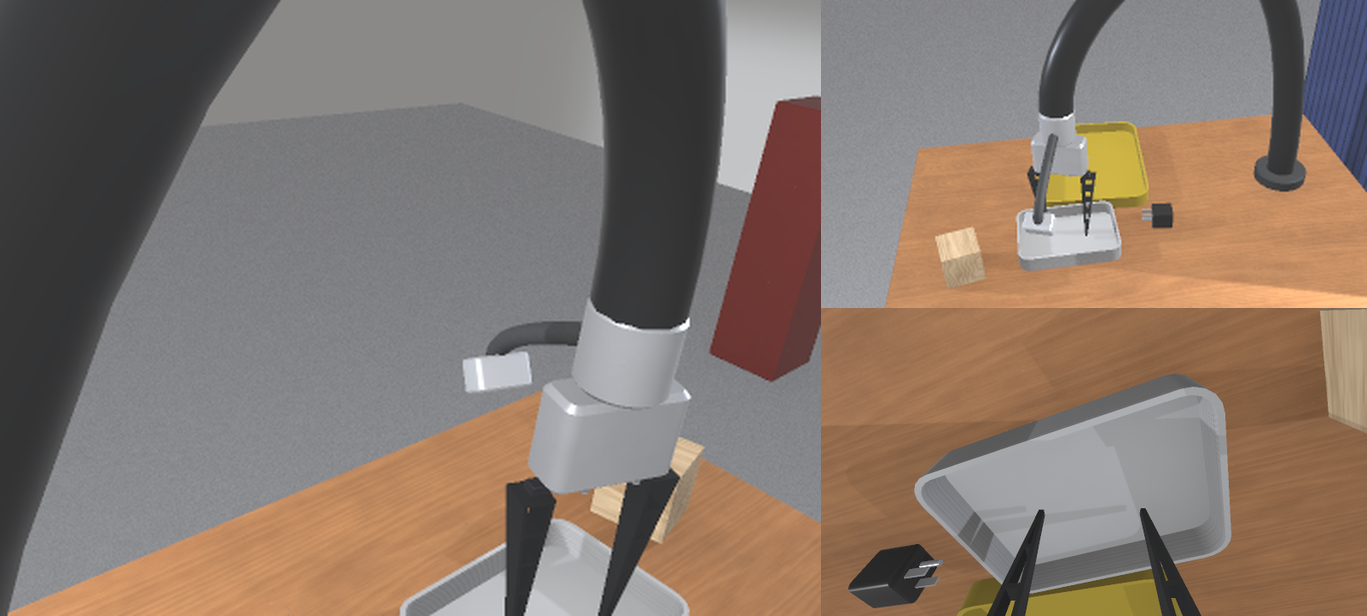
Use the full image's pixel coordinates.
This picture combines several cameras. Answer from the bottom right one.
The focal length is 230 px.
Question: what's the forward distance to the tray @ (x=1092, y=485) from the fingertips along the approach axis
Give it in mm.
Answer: Around 6mm

